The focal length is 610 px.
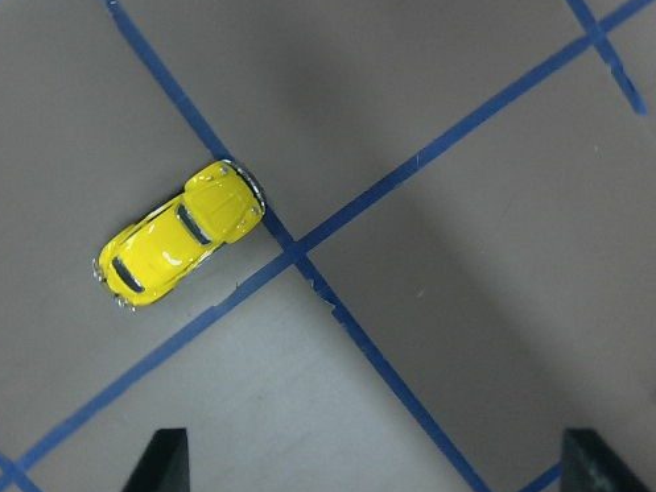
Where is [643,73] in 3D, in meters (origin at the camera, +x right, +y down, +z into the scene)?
(0.184, -0.101, 0.354)

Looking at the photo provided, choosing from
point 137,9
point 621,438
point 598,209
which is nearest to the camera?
point 137,9

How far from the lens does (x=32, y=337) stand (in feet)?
1.166

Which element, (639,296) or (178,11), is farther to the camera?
(639,296)

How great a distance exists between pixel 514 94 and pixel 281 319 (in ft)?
0.618

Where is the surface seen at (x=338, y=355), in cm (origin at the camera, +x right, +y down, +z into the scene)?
(0.6, 6.6, 36.9)

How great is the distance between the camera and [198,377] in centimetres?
36.5

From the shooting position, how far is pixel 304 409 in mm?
373

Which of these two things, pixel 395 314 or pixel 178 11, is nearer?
pixel 178 11

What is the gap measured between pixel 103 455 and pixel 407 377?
0.188 m

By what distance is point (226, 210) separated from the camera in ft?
1.145

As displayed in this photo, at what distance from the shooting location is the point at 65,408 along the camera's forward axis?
0.363m

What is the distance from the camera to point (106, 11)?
33.0cm

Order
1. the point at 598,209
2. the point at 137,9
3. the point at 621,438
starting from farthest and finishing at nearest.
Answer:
the point at 621,438
the point at 598,209
the point at 137,9

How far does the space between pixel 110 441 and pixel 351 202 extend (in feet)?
0.663

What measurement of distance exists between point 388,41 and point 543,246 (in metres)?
0.151

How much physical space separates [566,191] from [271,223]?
0.175 meters

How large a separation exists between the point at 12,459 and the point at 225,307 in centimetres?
15.6

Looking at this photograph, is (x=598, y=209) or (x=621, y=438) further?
(x=621, y=438)

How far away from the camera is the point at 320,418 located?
0.375 metres

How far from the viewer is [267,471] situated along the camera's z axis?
0.378 meters

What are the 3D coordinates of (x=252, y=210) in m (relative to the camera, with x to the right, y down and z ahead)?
(-0.043, -0.021, 0.351)

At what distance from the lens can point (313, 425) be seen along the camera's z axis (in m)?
0.375
